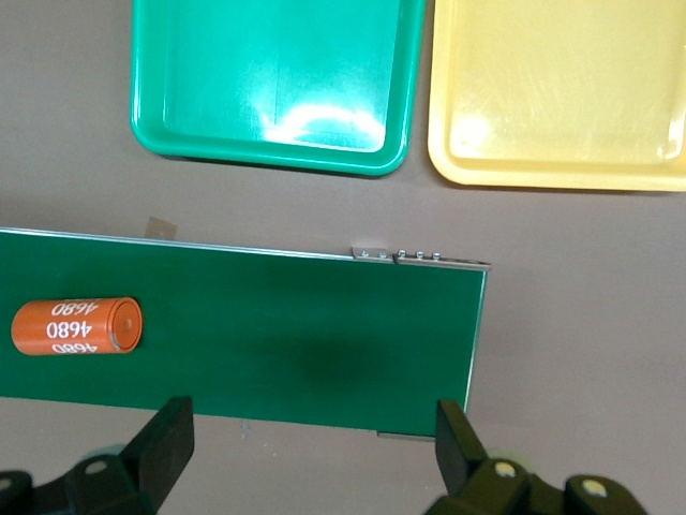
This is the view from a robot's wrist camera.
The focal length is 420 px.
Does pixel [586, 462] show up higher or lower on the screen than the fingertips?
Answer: Lower.
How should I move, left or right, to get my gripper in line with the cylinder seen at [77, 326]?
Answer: Left.
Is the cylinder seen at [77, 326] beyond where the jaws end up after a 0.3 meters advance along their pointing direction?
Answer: No.
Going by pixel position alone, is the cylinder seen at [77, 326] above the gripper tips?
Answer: Yes.
